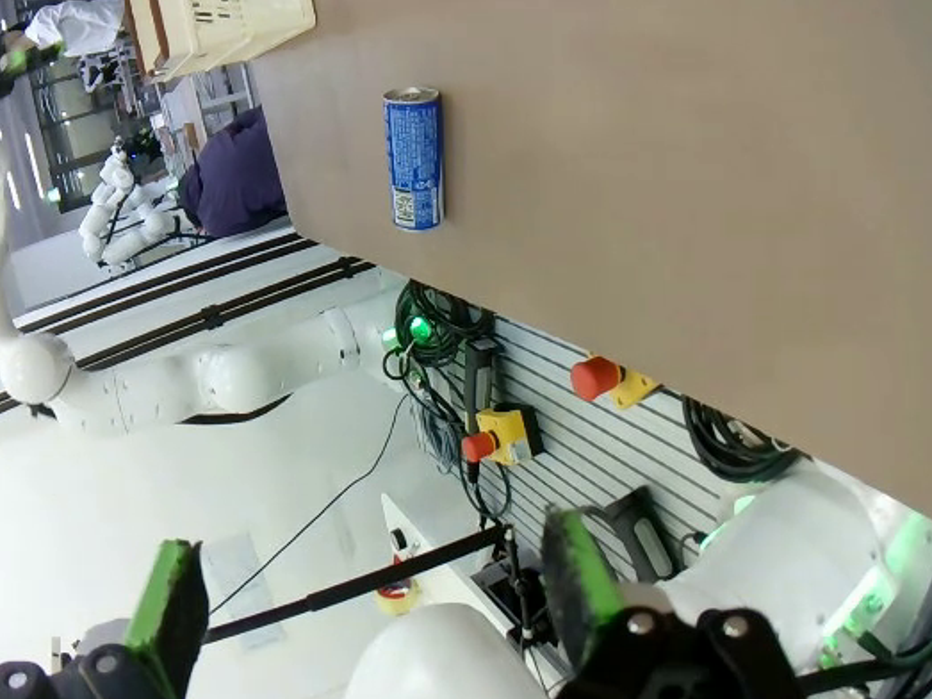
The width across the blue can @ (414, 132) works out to 2 inches.
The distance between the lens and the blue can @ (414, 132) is 22 inches.
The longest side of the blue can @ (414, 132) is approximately 6 inches.
